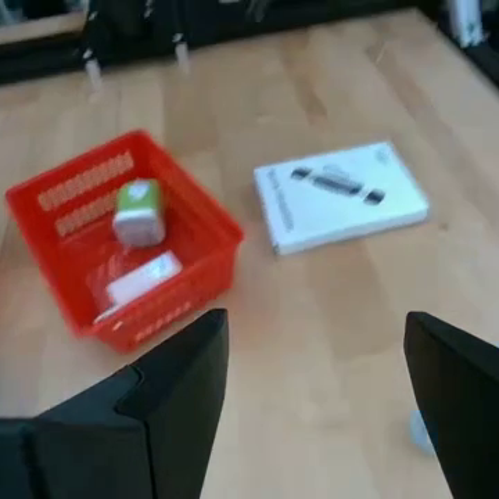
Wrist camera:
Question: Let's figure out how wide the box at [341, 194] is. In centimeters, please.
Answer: approximately 12 cm

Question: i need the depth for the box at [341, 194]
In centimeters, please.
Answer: approximately 35 cm

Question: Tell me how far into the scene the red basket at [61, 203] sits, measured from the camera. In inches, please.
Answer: approximately 14 in

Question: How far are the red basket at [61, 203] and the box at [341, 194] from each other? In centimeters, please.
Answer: approximately 22 cm

